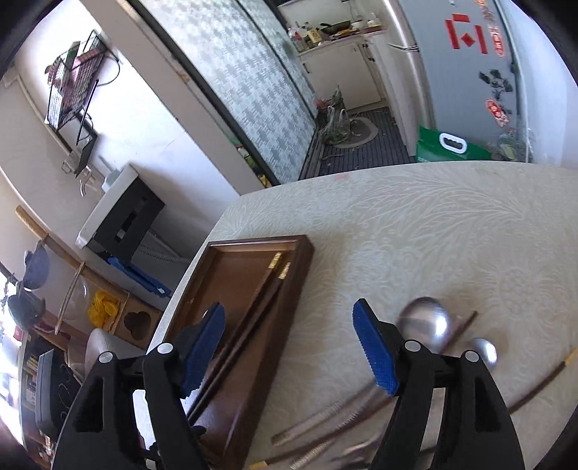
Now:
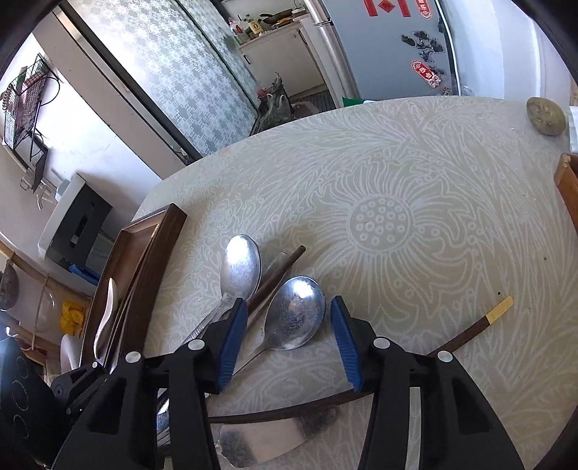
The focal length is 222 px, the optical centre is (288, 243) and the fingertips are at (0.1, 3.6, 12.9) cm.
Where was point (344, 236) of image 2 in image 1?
[497, 302]
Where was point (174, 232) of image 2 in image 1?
[304, 268]
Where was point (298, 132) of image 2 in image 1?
[432, 180]
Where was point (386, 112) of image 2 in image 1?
[504, 177]
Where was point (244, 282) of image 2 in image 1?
[440, 343]
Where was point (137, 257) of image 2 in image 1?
[247, 283]
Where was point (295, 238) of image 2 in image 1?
[459, 299]
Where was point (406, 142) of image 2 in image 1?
[526, 217]
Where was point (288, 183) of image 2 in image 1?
[442, 239]
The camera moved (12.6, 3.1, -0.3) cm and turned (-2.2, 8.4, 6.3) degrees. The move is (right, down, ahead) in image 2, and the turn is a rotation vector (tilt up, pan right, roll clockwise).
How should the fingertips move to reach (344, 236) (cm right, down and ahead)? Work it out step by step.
In image 1: (497, 302)
Lens distortion: too large to triangulate
Estimated depth ≈ 15.1 cm
Right of the camera = (x − centre x) × depth ÷ focal length = (344 − 288) × 15.1 ÷ 222 = 3.8 cm
Down from the camera = (y − centre y) × depth ÷ focal length = (236 − 243) × 15.1 ÷ 222 = -0.5 cm
From the fingertips = (right, down, depth) − fingertips = (3.8, -0.5, 15.1) − (0.1, 3.6, 12.9) = (3.7, -4.1, 2.2) cm
Would the fingertips close on that exact spot? no
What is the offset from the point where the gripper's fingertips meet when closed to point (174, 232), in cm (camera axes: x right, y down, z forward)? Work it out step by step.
In image 1: (304, 268)
Lens distortion: too large to triangulate
Estimated depth ≈ 24.9 cm
Right of the camera ≈ -14.1 cm
Down from the camera ≈ -1.4 cm
From the fingertips = (right, down, depth) − fingertips = (-14.1, -1.4, 24.9) − (0.1, 3.6, 12.9) = (-14.2, -5.0, 12.0) cm
Would the fingertips close on that exact spot? no
